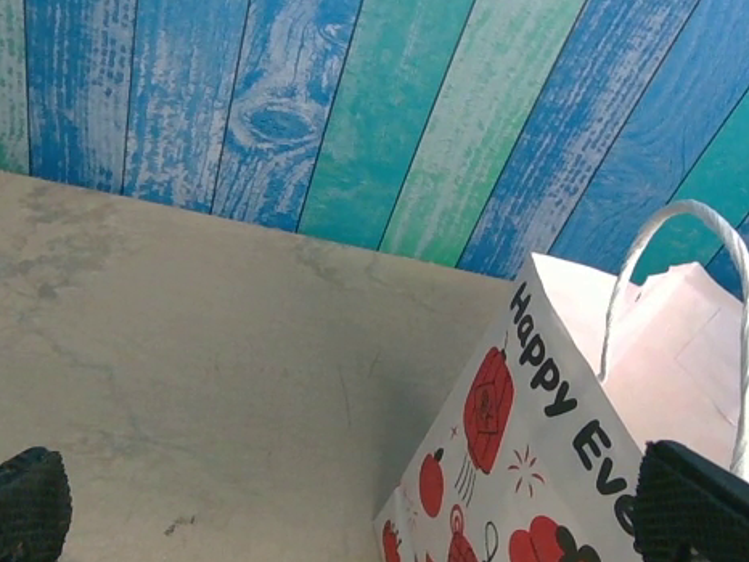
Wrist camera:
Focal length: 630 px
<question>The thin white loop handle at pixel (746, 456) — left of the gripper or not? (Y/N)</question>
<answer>N.</answer>
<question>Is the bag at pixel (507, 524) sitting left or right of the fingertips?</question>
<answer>Right.</answer>
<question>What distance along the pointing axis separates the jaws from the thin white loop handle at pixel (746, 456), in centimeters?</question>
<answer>3.6 cm.</answer>
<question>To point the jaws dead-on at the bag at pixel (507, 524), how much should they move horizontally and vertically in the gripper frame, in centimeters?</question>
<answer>Right 7.1 cm / down 16.1 cm.</answer>
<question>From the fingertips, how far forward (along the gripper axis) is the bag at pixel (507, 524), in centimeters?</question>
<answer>12.7 cm.</answer>
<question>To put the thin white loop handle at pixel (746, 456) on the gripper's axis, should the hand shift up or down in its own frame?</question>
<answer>Down.</answer>
